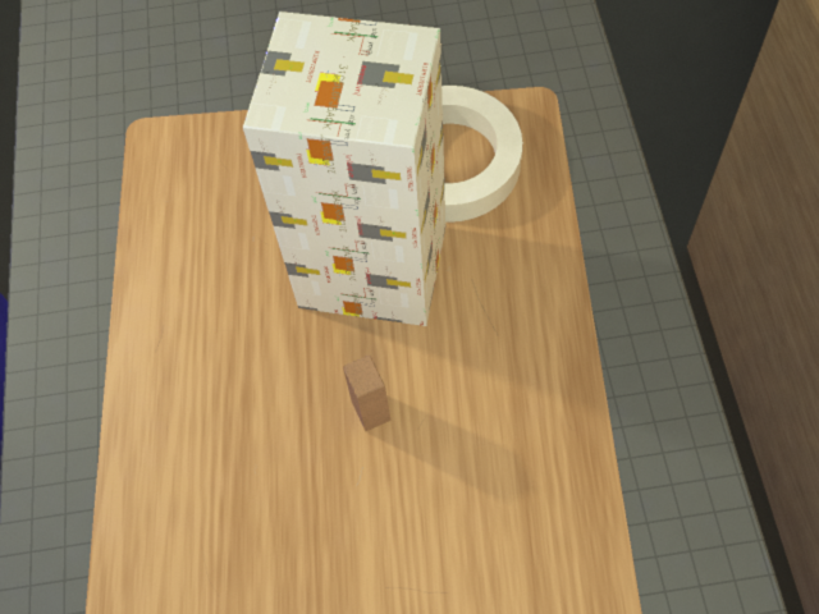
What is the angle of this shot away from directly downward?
28°
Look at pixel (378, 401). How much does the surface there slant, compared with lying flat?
90°
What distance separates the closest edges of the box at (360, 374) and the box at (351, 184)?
6 cm
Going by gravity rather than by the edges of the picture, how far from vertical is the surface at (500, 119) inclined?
90°
